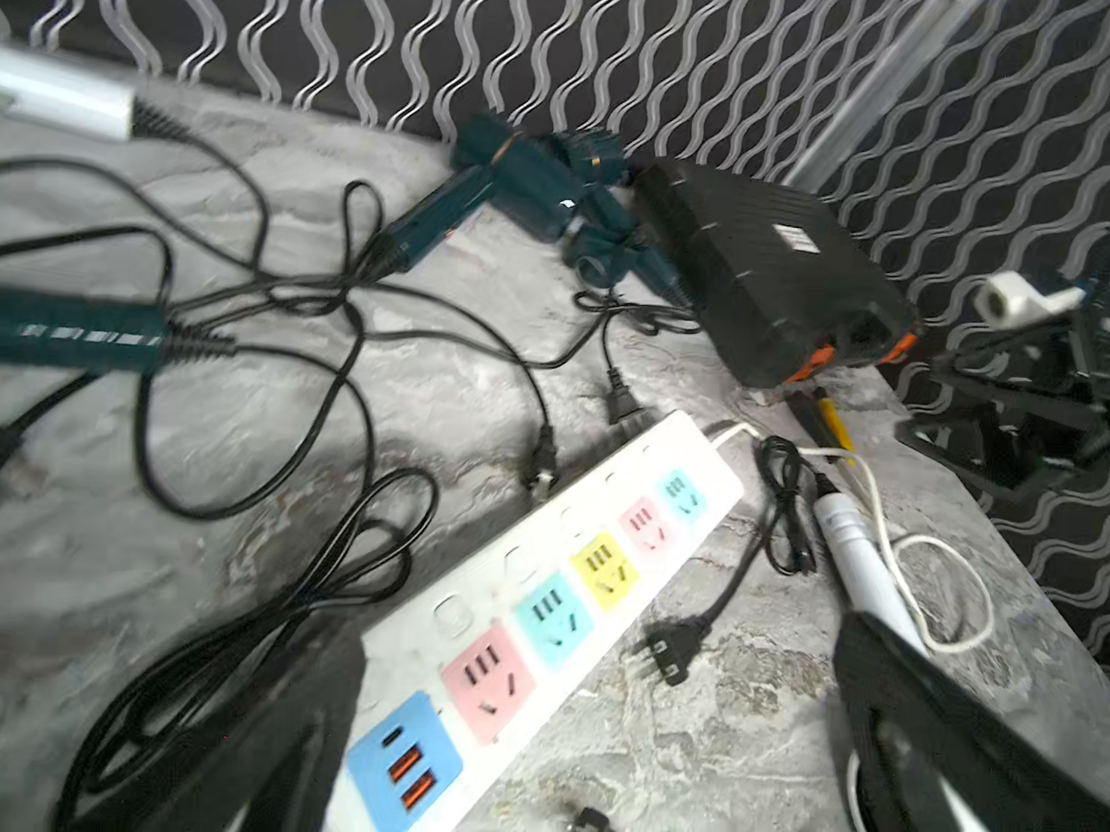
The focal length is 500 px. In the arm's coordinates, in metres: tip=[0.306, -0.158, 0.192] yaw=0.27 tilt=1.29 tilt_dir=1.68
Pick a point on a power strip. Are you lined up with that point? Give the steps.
Power strip: pixel (488, 647)
Going straight down, the gripper lands at: (398, 767)
Gap right in the image ~ 0.028 m
Gap up in the image ~ 0.043 m
Image right, in the arm's axes = (cos(yaw), sin(yaw)) = (cos(0.27), sin(0.27)) = (0.964, 0.267)
Image up, in the arm's axes = (-sin(yaw), cos(yaw)) = (-0.267, 0.964)
Move = gap right * image right + gap up * image up = 0.028 * (0.964, 0.267) + 0.043 * (-0.267, 0.964) = (0.016, 0.049) m
Target = tip + move = (0.306, -0.158) + (0.016, 0.049) = (0.322, -0.109) m
Distance to move = sqrt(0.016**2 + 0.049**2) = 0.052 m
Lined up (within 0.02 m)? 0.052 >= 0.02, so no
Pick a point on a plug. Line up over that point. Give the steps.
Plug: pixel (674, 641)
Going straight down, the gripper lands at: (398, 767)
Gap right in the image ~ 0.145 m
Gap up in the image ~ 0.066 m
Image right, in the arm's axes = (cos(yaw), sin(yaw)) = (cos(0.27), sin(0.27)) = (0.964, 0.267)
Image up, in the arm's axes = (-sin(yaw), cos(yaw)) = (-0.267, 0.964)
Move = gap right * image right + gap up * image up = 0.145 * (0.964, 0.267) + 0.066 * (-0.267, 0.964) = (0.122, 0.102) m
Target = tip + move = (0.306, -0.158) + (0.122, 0.102) = (0.428, -0.056) m
Distance to move = sqrt(0.122**2 + 0.102**2) = 0.159 m
Lined up to begin with (within 0.02 m)? 0.159 >= 0.02, so no
